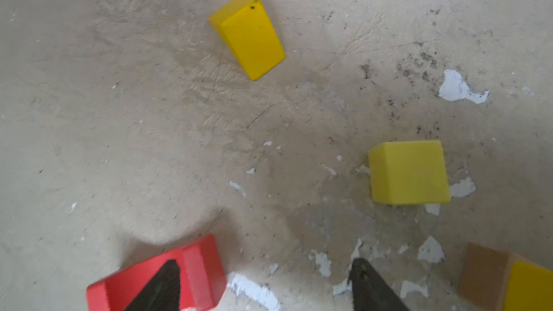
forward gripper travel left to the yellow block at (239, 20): 115 millimeters
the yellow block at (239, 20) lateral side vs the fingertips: left
